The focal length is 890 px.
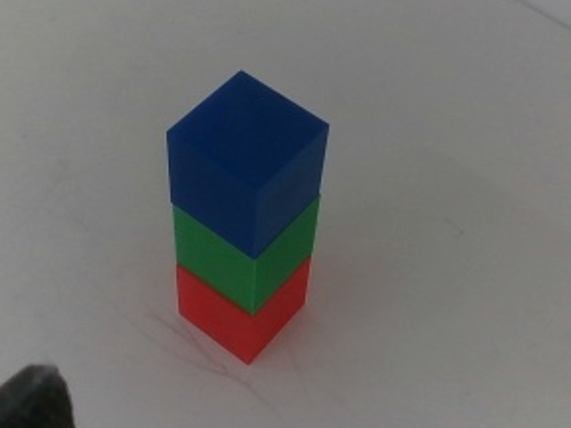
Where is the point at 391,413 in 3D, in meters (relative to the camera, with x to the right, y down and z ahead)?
(0.055, 0.103, 0.465)

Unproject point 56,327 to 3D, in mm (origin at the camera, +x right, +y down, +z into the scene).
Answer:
(-121, 60, 477)

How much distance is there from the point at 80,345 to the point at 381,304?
0.543 ft

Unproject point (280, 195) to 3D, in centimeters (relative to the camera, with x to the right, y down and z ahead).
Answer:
(-0.2, -0.8, 37.4)

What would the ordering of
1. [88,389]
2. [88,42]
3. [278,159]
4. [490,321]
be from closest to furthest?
[278,159], [88,389], [490,321], [88,42]

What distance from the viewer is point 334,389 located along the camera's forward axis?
18.49 inches

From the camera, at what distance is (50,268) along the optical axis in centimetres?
49.9

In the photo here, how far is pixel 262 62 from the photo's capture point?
611mm

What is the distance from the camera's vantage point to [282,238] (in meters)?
0.41

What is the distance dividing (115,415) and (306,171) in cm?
16.7

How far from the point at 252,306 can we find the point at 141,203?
5.28 inches

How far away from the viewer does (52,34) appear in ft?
1.99

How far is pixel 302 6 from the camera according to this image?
0.65 m

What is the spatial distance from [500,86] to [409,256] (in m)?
0.17

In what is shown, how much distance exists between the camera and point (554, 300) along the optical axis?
51.7 cm

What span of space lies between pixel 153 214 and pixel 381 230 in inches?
5.34

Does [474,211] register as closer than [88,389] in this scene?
No

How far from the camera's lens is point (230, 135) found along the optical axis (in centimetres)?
36.6

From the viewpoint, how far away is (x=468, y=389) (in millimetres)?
477

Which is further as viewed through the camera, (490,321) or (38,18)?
(38,18)

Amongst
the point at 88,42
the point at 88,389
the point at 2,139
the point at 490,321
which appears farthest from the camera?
the point at 88,42

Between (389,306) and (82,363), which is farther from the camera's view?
(389,306)

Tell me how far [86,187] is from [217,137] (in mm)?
192
